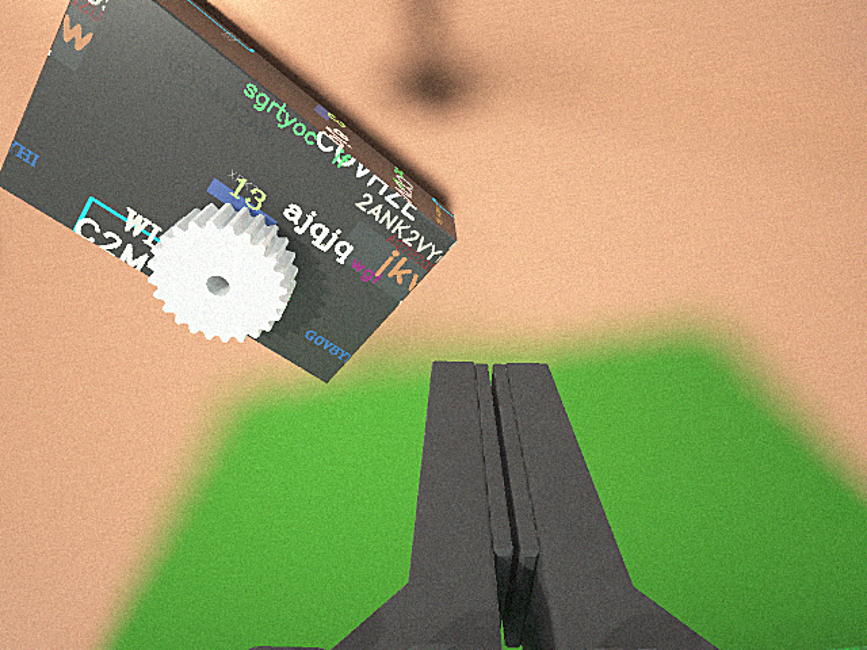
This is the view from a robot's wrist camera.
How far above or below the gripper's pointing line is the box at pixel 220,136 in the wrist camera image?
Looks like 2.0 cm up.
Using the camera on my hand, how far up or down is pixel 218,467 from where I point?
I'd say 20.2 cm down.
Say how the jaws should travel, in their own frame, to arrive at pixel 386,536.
It needs 4.7 cm left, 27.8 cm down and 17.7 cm forward.
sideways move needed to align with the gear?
My estimate is 9.3 cm left.
